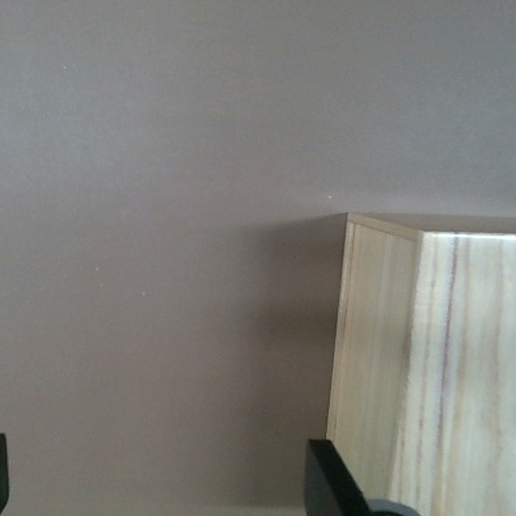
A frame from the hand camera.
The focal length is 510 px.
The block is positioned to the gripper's right.
